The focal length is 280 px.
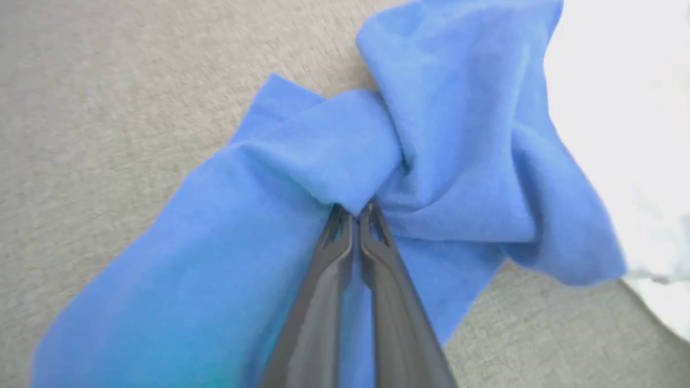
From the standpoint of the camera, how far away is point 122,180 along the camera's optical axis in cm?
11.6

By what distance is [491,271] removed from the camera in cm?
11.0

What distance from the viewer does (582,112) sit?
0.127 metres

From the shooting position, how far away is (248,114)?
0.120 m

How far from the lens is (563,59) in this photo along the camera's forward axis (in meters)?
0.135

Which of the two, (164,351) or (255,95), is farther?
(255,95)

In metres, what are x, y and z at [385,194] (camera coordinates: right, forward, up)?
(0.015, 0.104, 0.000)

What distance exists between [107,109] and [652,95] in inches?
10.54

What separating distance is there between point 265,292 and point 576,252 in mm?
109

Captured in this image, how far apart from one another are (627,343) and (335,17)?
0.200 metres

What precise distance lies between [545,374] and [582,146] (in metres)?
0.099

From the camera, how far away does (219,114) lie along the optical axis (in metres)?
0.124

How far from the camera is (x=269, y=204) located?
4.33 inches

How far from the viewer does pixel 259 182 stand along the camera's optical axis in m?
0.110

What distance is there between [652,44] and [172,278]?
0.854 feet

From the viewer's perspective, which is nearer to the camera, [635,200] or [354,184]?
[354,184]

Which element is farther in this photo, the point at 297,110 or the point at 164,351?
the point at 297,110

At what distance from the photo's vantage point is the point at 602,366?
10.7 centimetres

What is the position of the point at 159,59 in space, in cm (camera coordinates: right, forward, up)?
(-9.2, 13.2, 6.6)

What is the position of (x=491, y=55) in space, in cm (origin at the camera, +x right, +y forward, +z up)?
(5.9, 10.6, 5.5)

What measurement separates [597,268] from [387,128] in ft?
0.278
